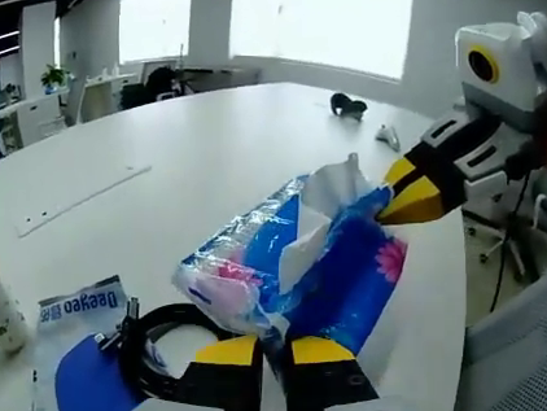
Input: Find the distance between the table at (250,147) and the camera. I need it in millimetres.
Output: 621 millimetres
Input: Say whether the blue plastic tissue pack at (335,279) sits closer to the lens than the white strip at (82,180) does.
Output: Yes
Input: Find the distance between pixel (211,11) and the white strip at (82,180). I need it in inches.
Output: 112.5 inches
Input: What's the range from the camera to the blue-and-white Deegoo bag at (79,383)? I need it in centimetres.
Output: 14.2 centimetres
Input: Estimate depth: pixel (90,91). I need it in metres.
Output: 2.410 metres
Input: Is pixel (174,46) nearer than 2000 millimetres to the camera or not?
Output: No
